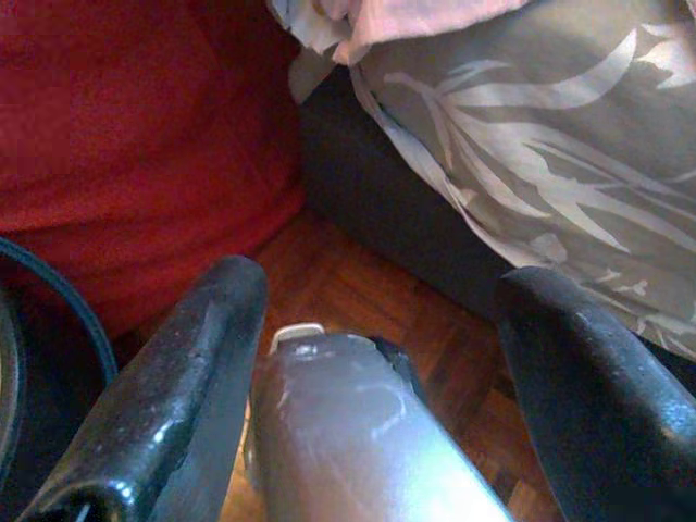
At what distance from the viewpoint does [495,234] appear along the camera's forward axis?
1.170 feet

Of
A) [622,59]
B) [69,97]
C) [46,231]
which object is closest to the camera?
[622,59]

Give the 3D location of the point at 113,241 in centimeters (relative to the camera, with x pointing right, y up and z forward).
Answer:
(-21.9, 1.8, 40.9)

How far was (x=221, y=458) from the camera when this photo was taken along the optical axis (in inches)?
2.74

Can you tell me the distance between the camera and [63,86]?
0.995ft

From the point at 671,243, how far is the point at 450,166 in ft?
0.504

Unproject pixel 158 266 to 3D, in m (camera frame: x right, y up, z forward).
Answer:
(-0.203, -0.007, 0.468)

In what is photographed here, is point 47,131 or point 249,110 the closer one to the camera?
point 47,131

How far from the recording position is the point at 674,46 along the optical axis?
0.687 feet

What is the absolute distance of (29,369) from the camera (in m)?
0.287

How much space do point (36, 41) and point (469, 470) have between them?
34.1 centimetres

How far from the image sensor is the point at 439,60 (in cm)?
27.6

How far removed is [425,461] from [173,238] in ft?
1.324

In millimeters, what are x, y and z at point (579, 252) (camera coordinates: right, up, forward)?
(171, 6, 321)

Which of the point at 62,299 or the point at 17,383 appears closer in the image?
the point at 17,383

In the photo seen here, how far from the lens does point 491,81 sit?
0.263m

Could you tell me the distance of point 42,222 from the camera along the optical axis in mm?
354

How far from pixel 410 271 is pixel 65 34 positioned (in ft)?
1.330

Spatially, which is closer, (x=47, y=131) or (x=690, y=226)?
(x=690, y=226)

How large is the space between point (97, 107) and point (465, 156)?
276 mm

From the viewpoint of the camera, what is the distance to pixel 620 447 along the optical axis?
0.199ft

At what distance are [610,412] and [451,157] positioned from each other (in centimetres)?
28.7

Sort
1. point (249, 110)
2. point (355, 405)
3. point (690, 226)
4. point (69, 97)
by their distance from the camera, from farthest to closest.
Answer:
1. point (249, 110)
2. point (69, 97)
3. point (690, 226)
4. point (355, 405)
